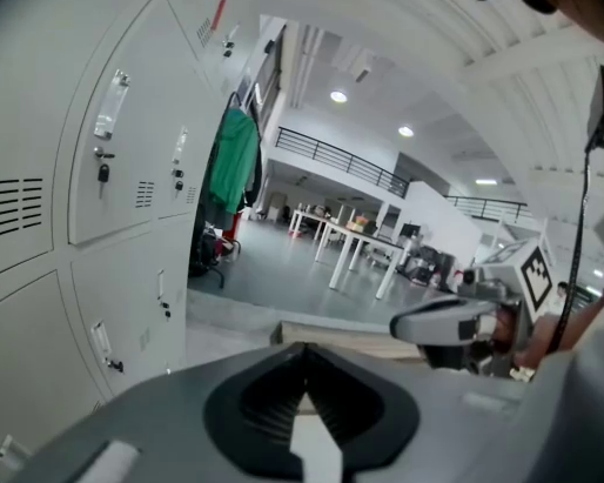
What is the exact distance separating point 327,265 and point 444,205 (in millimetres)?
5339

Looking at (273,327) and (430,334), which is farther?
(273,327)

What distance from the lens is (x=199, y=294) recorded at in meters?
1.233

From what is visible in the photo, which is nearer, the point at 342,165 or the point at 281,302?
the point at 281,302

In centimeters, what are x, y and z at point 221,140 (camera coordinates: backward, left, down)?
(-116.1, 58.8, -75.5)

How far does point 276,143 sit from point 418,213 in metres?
5.962

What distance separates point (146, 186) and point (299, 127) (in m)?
6.966

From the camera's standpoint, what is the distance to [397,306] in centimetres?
209.6

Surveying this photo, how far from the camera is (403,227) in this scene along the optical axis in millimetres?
6479

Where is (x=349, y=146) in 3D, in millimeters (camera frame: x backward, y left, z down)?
(-6423, -1840, -3737)

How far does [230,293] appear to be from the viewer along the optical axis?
4.450ft

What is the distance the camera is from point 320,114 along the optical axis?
234.08 inches

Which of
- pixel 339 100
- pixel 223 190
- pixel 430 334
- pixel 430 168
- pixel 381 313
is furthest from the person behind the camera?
pixel 430 168

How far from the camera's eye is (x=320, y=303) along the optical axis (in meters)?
1.615

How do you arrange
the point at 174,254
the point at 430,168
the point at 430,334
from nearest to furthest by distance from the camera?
the point at 430,334
the point at 174,254
the point at 430,168

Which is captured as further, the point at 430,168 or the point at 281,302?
the point at 430,168

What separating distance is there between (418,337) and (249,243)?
297.0 centimetres

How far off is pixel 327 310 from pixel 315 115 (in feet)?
22.790

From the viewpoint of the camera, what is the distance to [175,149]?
41.6 cm

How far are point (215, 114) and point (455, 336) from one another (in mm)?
893

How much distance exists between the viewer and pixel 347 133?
625.9cm

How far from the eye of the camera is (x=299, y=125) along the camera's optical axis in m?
5.962

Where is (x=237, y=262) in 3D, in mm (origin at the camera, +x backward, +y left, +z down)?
(-2007, 757, 243)
